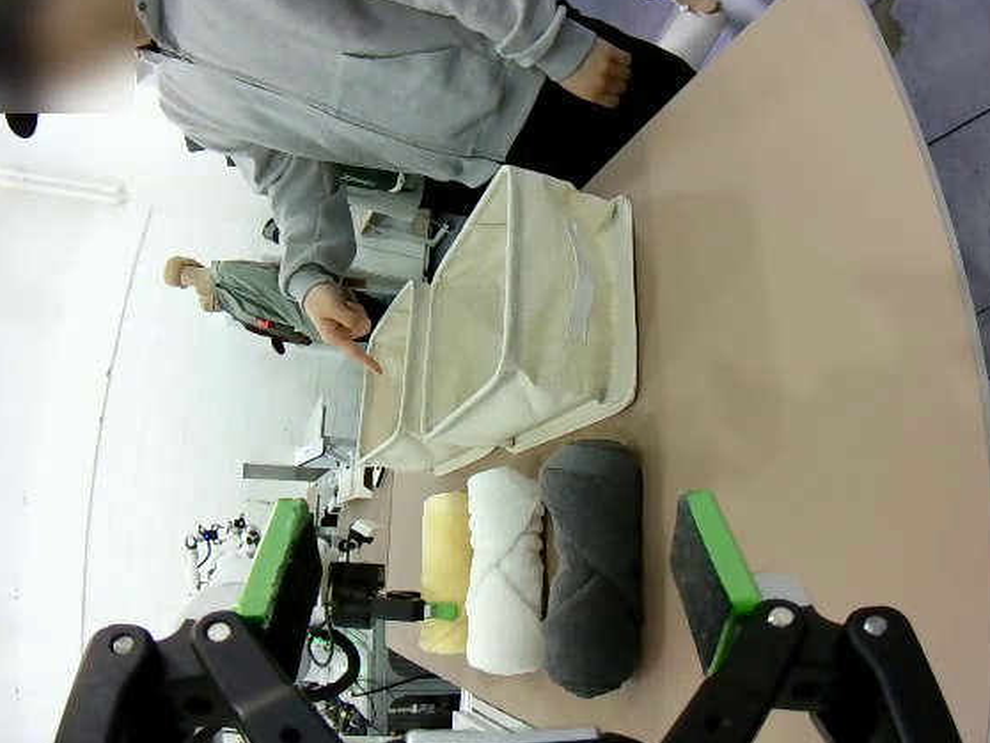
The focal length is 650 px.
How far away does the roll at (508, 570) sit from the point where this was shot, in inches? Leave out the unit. 24.3
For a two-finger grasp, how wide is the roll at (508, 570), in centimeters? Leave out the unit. 7.4
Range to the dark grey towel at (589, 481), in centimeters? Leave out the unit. 50.8
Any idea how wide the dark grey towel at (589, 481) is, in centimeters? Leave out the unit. 6.8
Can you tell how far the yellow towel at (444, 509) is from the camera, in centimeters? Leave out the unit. 82.3
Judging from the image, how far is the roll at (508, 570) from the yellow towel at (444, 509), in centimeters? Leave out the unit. 22.2
